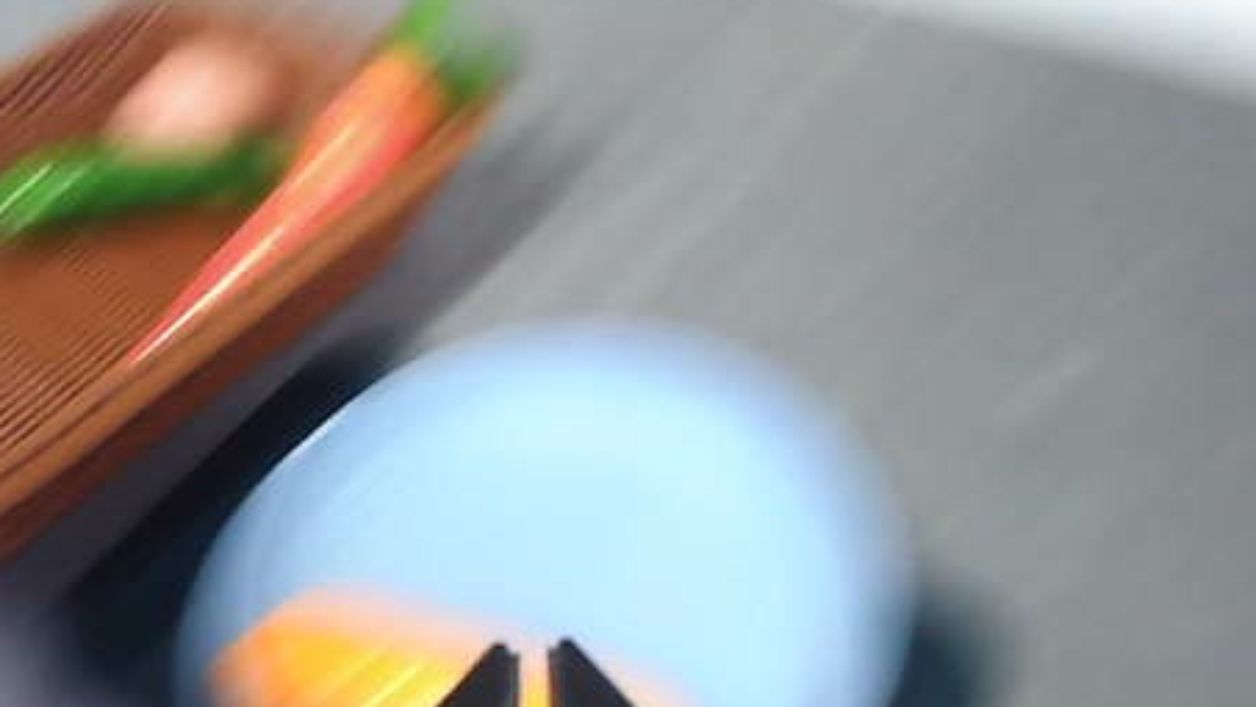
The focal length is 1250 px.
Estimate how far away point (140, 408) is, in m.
0.41
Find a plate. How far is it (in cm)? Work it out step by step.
Position in the image: (672, 497)
Edge pixels: (192, 605), (904, 566)
Size in pixels = sqrt((904 - 192)^2 + (605 - 566)^2) = 713 px
True size ≈ 24.3 cm
Depth = focal length * true size / size in pixels = 1250 * 24.3 / 713 = 42.6 cm
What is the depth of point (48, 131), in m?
0.56
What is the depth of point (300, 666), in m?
0.35
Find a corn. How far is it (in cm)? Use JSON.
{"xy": [345, 683], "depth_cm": 34.2}
